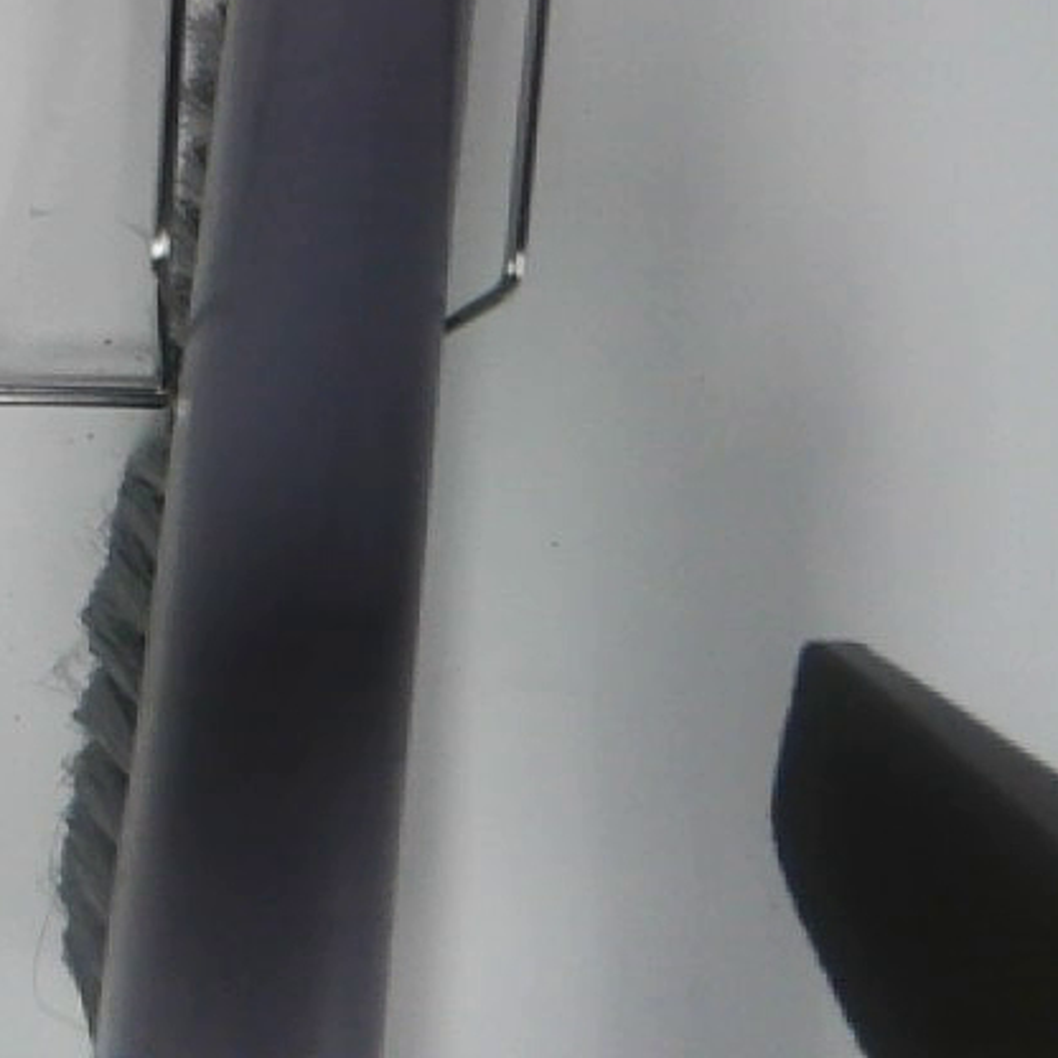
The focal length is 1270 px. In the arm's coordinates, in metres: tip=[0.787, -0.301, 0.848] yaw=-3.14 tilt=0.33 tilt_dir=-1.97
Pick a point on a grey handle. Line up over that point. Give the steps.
Grey handle: pixel (309, 347)
Going straight down, the gripper lands at: (332, 676)
Gap right in the image ≈ -0.002 m
Gap up in the image ≈ 0.036 m
Image right, in the arm's axes = (cos(yaw), sin(yaw)) = (cos(-3.14), sin(-3.14)) = (-1.000, -0.002)
Image up, in the arm's axes = (-sin(yaw), cos(yaw)) = (0.002, -1.000)
Move = gap right × image right + gap up × image up = -0.002 × (-1.000, -0.002) + 0.036 × (0.002, -1.000) = (0.002, -0.036) m
Target = tip + move = (0.787, -0.301) + (0.002, -0.036) = (0.789, -0.337) m
Distance to move = √(0.002² + (-0.036)²) = 0.036 m
Lined up before moving (within 0.02 m)? 0.036 ≥ 0.02, so no
